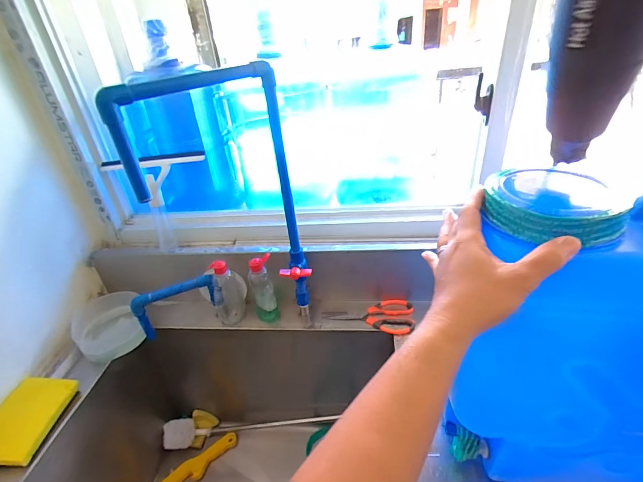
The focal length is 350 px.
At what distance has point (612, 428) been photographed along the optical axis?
14.29 inches

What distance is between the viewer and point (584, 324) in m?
0.326

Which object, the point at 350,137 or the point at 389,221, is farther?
the point at 350,137

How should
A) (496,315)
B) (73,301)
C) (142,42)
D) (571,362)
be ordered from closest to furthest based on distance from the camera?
(496,315) < (571,362) < (73,301) < (142,42)

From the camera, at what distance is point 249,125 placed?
39.79 inches

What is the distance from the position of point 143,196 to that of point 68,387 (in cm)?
42.0

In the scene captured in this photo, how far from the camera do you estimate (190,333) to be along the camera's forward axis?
0.932 metres

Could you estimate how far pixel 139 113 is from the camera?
0.911m

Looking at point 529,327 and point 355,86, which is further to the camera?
point 355,86

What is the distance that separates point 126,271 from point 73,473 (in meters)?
0.463

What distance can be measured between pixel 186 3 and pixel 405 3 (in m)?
0.641

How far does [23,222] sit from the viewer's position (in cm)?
71.4

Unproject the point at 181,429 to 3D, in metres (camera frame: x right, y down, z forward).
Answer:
(-0.370, 0.496, 0.931)

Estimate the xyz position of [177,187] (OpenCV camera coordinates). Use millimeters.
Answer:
(-463, -173, 1138)

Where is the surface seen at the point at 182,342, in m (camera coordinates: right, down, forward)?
(-0.359, 0.264, 0.916)

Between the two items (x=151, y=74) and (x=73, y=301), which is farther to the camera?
(x=151, y=74)

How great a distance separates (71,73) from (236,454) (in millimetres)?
984

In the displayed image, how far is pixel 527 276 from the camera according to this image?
28.9 centimetres

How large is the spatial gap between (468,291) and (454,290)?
0.038ft

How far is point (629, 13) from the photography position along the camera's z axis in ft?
0.749

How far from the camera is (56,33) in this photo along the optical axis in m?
0.715

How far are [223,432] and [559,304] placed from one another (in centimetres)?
94.2

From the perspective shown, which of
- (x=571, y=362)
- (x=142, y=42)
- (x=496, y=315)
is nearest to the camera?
(x=496, y=315)
